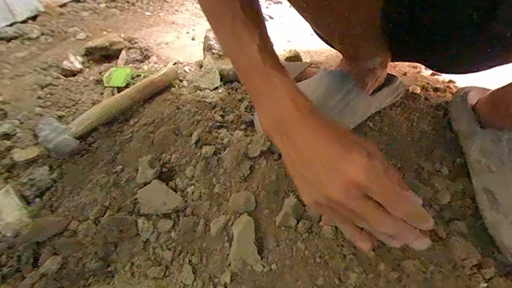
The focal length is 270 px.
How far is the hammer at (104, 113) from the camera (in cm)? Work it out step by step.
Edge pixels: (34, 132), (178, 74)
Real size across the view ≈ 26.3 cm
Size in pixels = √((178 - 34)² + (132 - 74)²) = 155 px
Depth = focal length × real size / size in pixels = 270 × 26.3 / 155 = 45.8 cm
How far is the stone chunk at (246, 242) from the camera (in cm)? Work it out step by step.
Edge pixels: (245, 213), (256, 271)
Real size across the view ≈ 7.0 cm
Size in pixels = √((256 - 245)² + (271 - 213)²) = 59 px
Depth = focal length × real size / size in pixels = 270 × 7.0 / 59 = 32.0 cm
